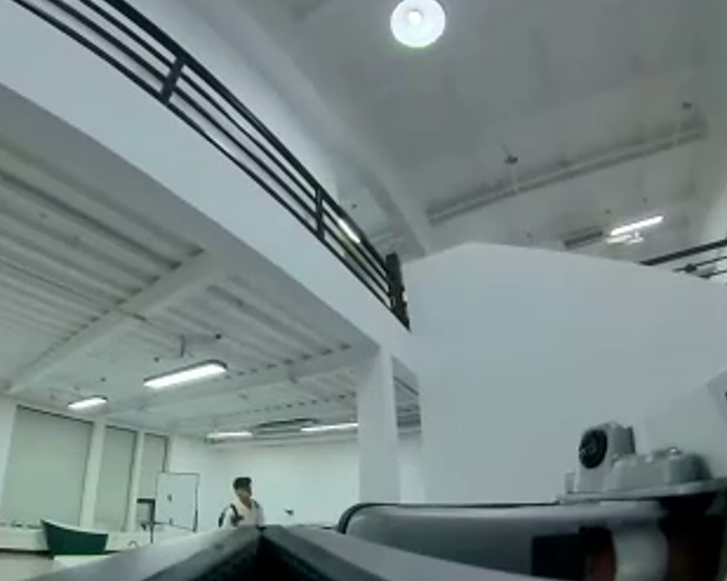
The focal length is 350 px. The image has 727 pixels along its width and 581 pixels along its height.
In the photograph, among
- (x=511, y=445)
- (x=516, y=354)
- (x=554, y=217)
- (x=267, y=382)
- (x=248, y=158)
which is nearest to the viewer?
(x=248, y=158)

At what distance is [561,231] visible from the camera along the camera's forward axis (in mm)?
7940

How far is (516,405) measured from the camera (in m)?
3.306

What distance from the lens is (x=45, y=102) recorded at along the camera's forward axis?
887 mm

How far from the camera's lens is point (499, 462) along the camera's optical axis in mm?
3114

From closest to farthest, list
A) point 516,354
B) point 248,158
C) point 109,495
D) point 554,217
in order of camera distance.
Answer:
point 248,158 → point 516,354 → point 109,495 → point 554,217

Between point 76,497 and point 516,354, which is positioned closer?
point 516,354

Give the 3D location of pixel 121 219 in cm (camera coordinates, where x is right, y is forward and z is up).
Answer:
(-135.1, 174.1, 46.5)

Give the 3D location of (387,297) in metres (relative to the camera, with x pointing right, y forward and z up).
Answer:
(0.274, 4.231, -0.079)

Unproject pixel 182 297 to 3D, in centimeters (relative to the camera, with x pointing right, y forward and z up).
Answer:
(-117.6, 213.7, -1.8)

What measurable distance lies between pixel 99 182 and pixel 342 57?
4.186 m

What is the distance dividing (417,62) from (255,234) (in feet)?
13.743

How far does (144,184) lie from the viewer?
4.201ft

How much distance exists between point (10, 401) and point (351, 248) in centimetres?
595.5

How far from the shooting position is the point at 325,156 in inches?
172.19

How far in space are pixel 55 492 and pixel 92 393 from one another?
84.02 inches

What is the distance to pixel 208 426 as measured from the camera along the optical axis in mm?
5690

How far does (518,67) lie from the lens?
15.922ft

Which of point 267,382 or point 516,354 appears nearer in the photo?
point 516,354

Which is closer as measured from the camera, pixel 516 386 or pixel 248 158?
pixel 248 158

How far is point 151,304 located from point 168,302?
0.156m

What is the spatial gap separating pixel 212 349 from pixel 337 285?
172.6cm

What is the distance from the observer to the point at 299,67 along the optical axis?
140.98 inches
